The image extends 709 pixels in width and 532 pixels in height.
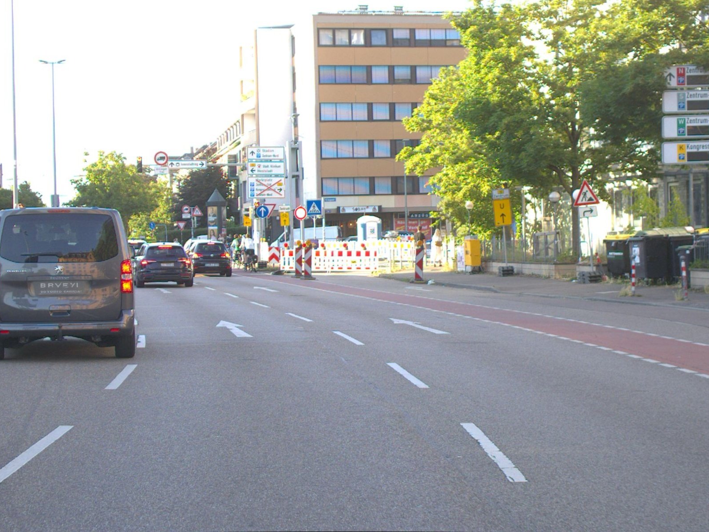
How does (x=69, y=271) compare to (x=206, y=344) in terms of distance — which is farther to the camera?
(x=206, y=344)

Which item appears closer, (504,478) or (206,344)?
(504,478)

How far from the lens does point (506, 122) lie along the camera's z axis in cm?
4860

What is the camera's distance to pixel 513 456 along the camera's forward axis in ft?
34.4

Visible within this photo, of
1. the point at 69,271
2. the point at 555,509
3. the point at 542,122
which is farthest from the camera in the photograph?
the point at 542,122

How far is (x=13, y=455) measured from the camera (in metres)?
10.5

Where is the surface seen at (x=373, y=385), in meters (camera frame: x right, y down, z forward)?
(0.20, 1.21, 15.47)

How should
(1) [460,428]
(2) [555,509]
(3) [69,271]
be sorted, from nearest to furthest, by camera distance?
1. (2) [555,509]
2. (1) [460,428]
3. (3) [69,271]

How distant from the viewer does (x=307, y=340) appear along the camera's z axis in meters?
22.1

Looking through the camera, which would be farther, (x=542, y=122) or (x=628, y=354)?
(x=542, y=122)

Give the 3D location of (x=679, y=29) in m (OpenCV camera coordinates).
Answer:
(8.18, -5.91, 38.35)

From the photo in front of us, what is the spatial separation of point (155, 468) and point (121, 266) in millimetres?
8242

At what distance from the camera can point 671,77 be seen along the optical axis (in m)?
33.9

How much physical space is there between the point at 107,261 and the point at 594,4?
33.6 metres

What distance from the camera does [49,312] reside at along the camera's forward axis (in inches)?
702

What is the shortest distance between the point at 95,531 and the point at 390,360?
423 inches

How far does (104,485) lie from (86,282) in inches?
346

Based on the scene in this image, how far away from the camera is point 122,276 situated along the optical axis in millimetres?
18016

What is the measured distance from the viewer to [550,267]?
164 ft

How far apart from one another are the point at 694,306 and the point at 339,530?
23978mm

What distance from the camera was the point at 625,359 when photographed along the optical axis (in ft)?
60.7

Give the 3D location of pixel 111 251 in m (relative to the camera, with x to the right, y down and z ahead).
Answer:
(-2.91, -0.17, 18.12)

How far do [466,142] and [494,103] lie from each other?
6.45 m
